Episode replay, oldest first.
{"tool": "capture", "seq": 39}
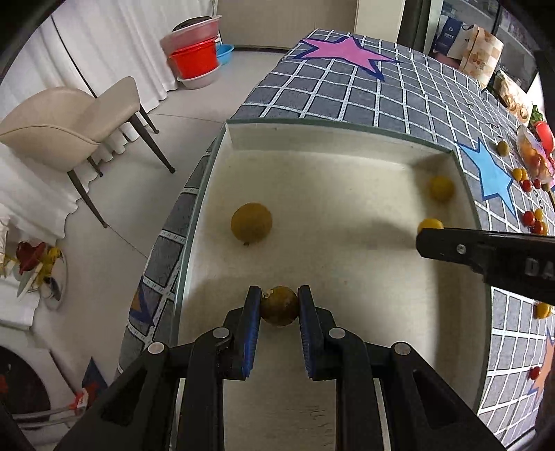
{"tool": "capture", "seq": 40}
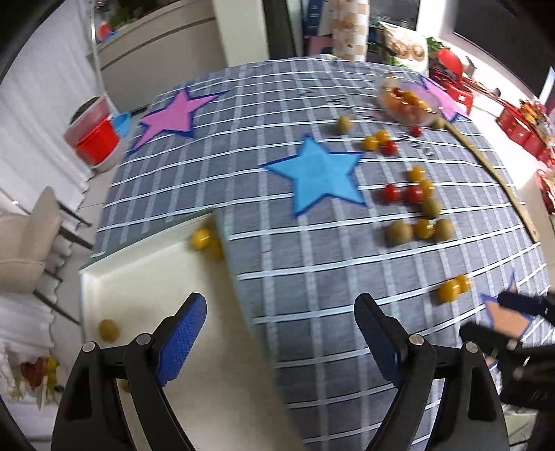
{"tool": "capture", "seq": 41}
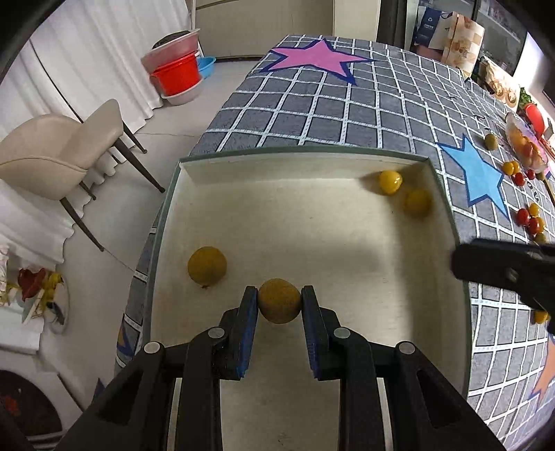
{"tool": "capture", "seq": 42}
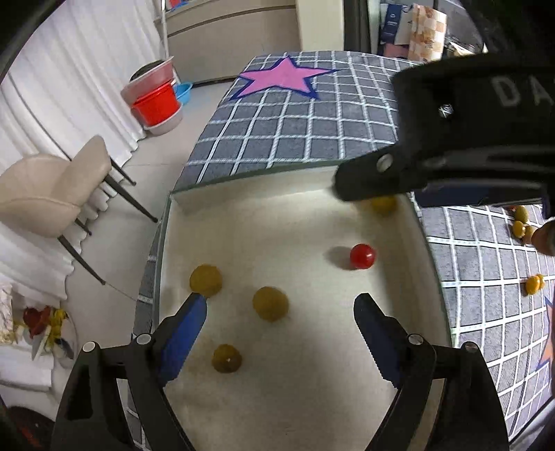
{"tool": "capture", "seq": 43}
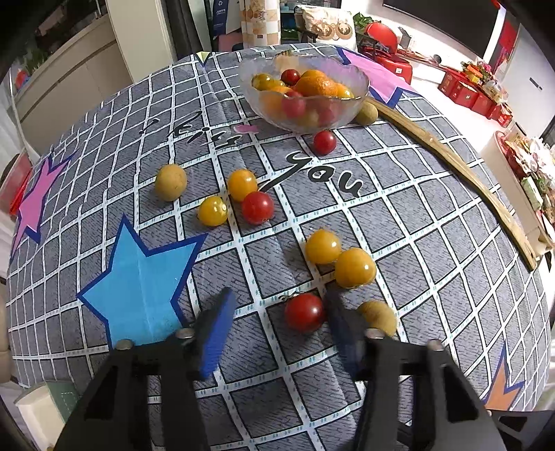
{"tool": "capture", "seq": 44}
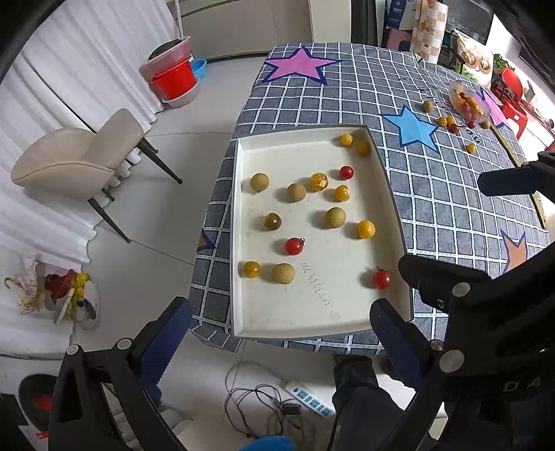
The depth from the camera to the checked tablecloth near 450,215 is 25.5 cm.
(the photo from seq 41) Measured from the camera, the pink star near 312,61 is 27.5 cm away.
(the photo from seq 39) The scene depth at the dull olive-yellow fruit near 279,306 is 11.0 cm.
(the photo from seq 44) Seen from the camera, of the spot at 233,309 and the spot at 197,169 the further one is the spot at 197,169.
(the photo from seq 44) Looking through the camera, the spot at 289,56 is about 44.3 cm away.
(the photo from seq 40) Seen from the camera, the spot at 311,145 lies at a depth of 26.7 cm.
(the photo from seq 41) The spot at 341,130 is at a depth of 19.9 cm.
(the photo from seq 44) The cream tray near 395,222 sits 24.2 cm from the camera.
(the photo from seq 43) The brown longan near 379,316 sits 9.8 cm from the camera.
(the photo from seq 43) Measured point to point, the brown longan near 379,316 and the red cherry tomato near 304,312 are 4.0 cm apart.
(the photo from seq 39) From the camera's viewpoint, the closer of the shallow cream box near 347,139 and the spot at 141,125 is the shallow cream box near 347,139.
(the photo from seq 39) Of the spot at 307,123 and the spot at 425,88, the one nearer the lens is the spot at 307,123.
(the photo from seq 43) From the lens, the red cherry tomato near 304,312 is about 10.5 cm away.
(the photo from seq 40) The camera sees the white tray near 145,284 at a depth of 20.2 cm.
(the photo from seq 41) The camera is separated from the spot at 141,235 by 81.6 cm.
